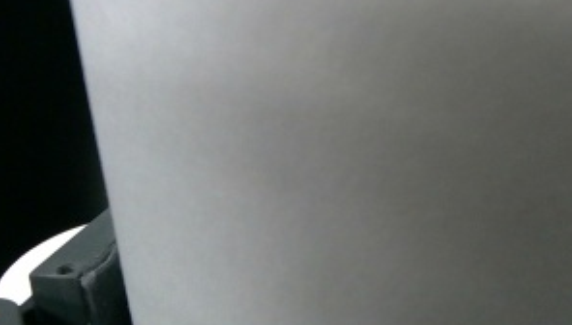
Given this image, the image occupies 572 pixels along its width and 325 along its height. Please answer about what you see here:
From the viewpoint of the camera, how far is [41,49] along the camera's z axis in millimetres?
995

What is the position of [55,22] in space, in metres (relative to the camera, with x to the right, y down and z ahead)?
(-0.519, -0.316, 1.008)

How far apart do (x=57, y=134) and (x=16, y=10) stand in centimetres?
27.3

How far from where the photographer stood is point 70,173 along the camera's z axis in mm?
1080

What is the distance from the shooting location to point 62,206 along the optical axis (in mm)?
1076

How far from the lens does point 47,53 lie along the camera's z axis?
100.5 centimetres

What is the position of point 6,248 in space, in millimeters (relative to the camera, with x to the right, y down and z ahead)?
(-626, 195, 989)

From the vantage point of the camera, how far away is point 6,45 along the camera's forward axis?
0.941 m

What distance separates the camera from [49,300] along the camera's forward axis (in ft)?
0.227

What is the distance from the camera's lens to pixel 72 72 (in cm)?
105.4

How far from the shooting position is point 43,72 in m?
1.004

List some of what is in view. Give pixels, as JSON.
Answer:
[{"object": "cup", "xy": [397, 182]}]
